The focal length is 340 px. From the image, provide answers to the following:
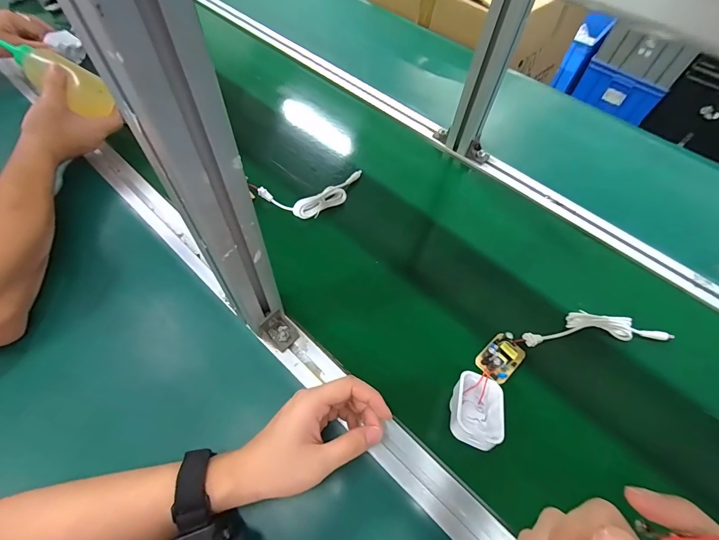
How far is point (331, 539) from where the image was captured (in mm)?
322

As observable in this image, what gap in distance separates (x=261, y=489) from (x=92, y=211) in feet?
1.49

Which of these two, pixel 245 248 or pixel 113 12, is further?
pixel 245 248

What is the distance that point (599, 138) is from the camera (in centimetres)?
57.6

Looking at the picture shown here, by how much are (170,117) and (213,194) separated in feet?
0.18

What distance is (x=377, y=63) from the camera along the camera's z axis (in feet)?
2.76

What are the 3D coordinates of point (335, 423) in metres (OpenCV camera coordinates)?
(-0.025, 0.156, 0.350)

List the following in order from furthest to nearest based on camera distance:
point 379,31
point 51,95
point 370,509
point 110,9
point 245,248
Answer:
point 379,31, point 51,95, point 370,509, point 245,248, point 110,9

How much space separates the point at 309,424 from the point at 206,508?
0.319 feet

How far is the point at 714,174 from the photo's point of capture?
48.8 cm

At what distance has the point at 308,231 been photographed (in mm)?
458

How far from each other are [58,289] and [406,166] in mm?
572

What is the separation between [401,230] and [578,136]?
14.16 inches

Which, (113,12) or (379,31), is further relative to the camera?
(379,31)

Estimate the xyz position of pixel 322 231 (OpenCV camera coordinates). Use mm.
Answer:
(-51, -53, 476)

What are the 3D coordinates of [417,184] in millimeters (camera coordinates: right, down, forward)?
(116, -170, 682)

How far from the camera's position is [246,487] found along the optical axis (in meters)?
0.28

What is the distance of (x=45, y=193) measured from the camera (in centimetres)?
43.3

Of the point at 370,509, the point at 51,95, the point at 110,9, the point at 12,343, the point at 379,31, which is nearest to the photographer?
the point at 110,9

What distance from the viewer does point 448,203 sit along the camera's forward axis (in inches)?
27.21

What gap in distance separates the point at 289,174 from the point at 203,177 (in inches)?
14.43

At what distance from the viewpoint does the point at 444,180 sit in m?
0.67

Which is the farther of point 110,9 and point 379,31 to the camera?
point 379,31
